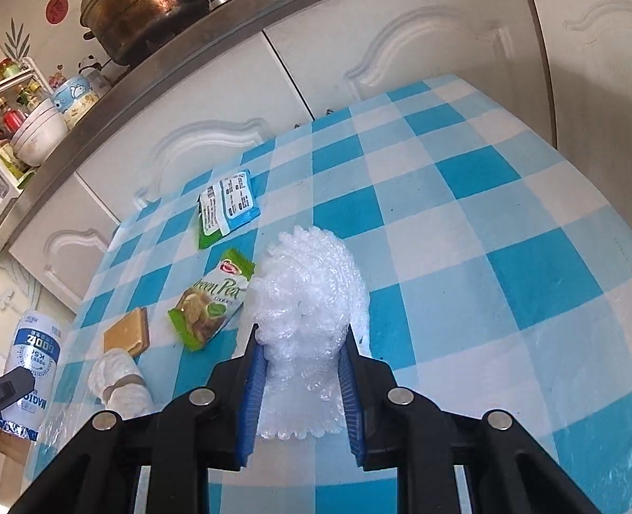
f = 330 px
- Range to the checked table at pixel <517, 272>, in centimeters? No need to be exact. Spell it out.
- Sixteen centimetres.
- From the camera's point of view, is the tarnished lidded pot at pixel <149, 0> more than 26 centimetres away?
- Yes.
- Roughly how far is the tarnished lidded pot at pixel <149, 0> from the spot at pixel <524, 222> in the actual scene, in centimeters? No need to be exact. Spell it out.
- Sixty-seven centimetres.
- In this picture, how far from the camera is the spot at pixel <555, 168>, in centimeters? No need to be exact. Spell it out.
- Nineteen centimetres.
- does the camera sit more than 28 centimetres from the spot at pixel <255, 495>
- No.
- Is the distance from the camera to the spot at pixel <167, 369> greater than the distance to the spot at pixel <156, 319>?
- No.
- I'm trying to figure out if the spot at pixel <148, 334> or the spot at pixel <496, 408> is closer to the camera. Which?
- The spot at pixel <496, 408>.
